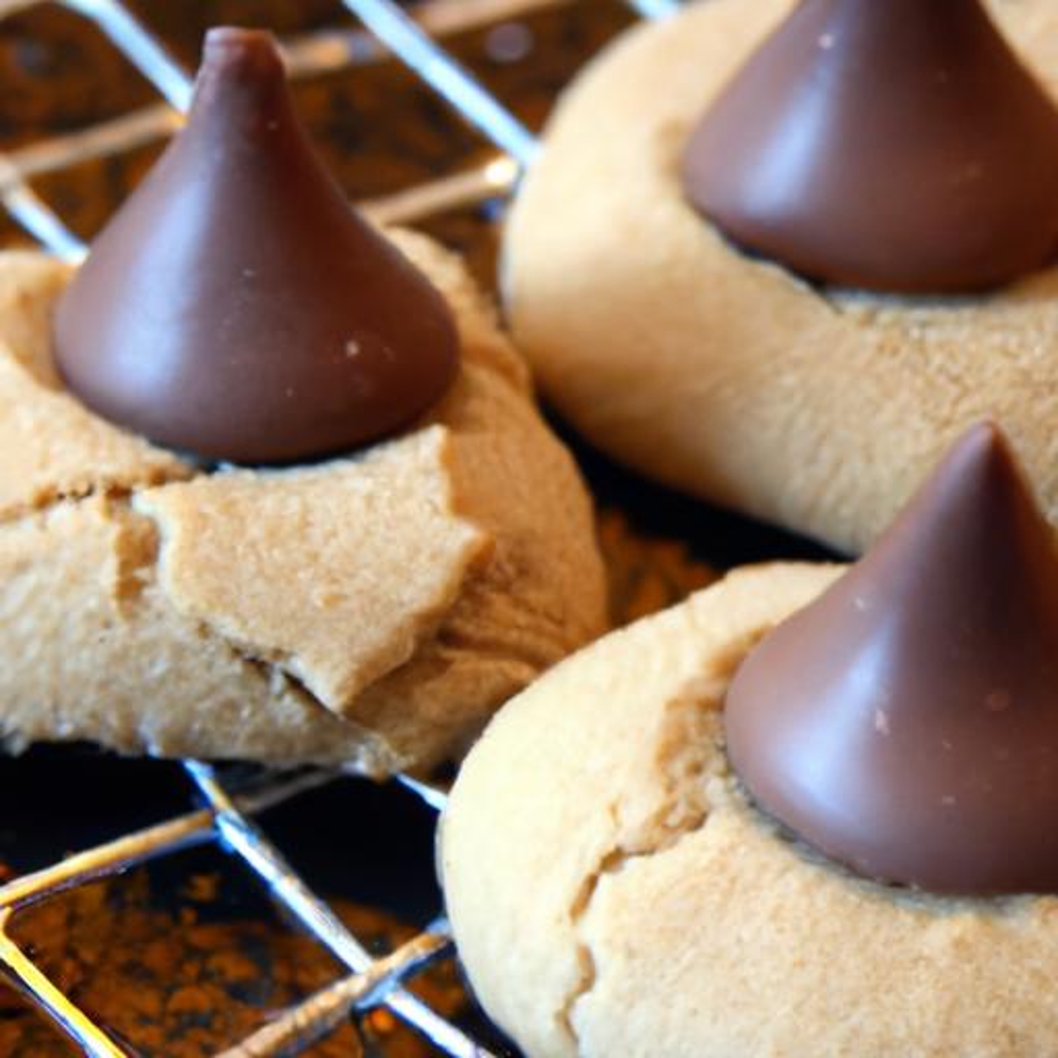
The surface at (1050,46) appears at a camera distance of 21.3 centimeters.
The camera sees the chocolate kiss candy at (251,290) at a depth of 17.4 centimeters.
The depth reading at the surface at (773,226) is 18.9 centimeters.
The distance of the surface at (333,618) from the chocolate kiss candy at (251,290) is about 1.8 centimeters.
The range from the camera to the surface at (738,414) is 19.2 centimeters.
